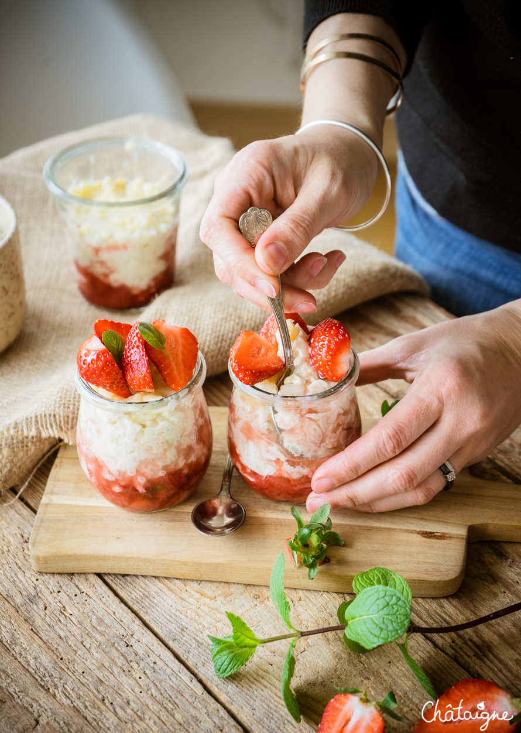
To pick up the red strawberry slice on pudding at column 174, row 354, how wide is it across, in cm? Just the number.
2.4
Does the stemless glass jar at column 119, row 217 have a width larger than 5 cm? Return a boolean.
true
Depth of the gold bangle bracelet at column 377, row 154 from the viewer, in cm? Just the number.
55.7
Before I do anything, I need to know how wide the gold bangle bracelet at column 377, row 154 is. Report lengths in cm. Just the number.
5.9
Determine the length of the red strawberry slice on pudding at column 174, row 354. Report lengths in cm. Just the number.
3.6
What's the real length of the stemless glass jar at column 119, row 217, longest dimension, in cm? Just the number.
11.5
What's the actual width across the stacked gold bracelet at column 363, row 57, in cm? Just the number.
5.6
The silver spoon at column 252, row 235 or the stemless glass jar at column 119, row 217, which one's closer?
silver spoon
